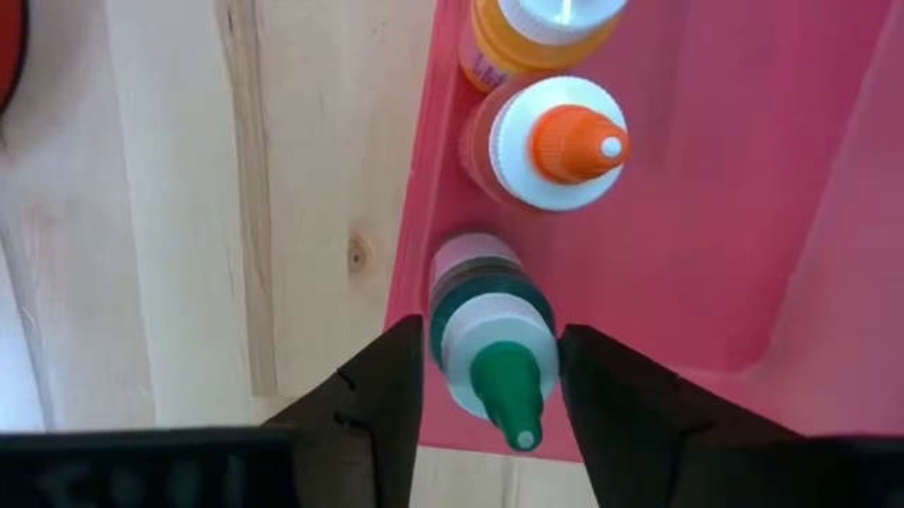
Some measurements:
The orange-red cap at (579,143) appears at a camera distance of 76 millimetres.
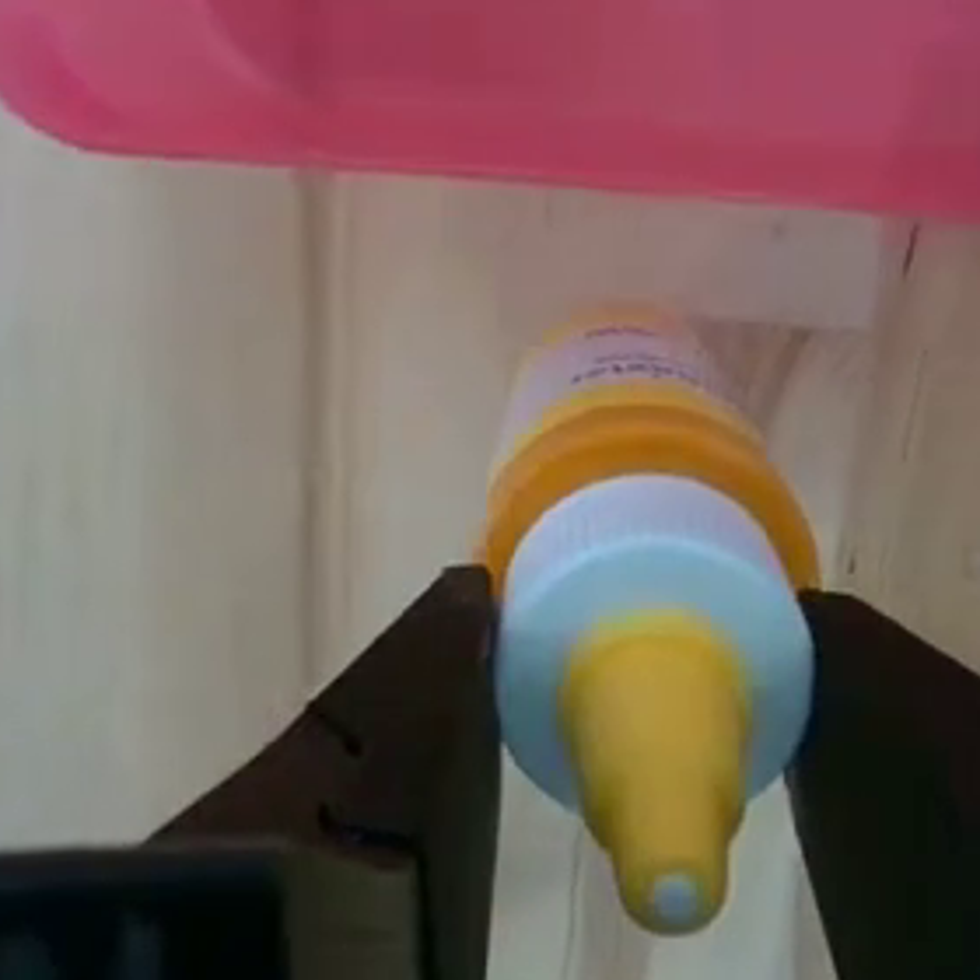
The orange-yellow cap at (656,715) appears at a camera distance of 82 millimetres.
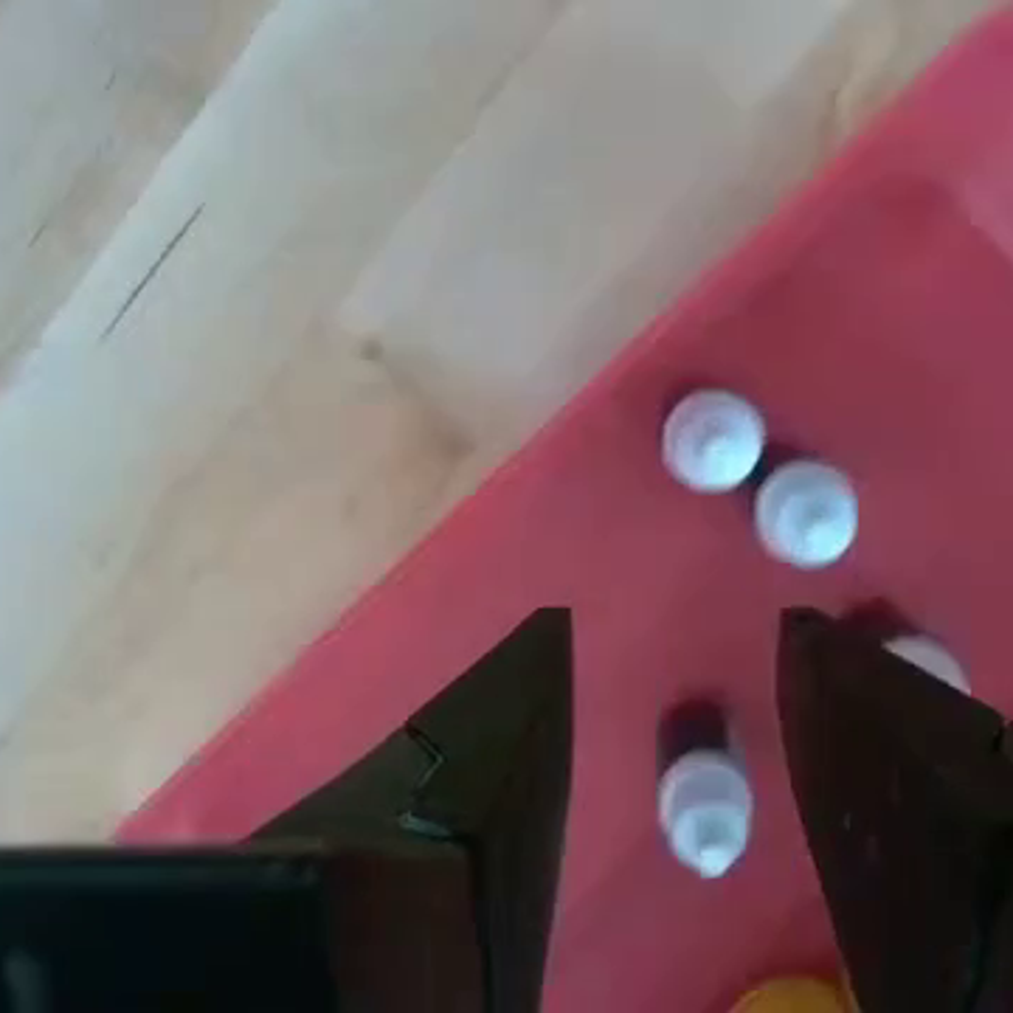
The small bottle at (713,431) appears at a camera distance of 161 millimetres.
